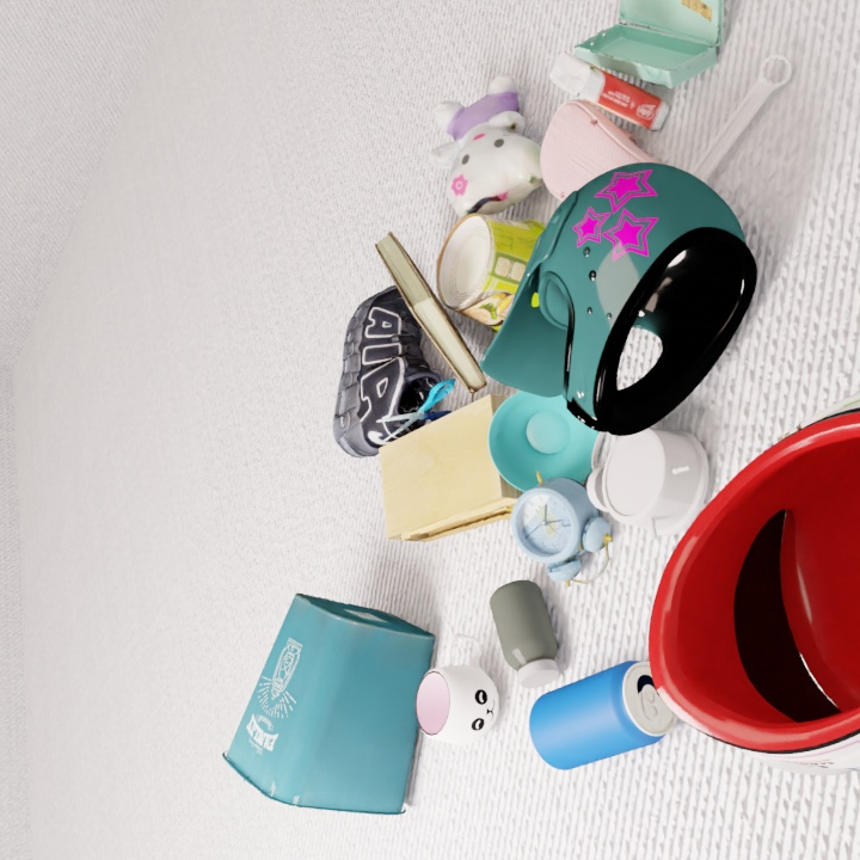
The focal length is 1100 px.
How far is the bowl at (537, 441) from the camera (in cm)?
120.4
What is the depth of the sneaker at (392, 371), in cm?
145.2
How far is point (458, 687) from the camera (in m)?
1.206
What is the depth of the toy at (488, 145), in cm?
137.0
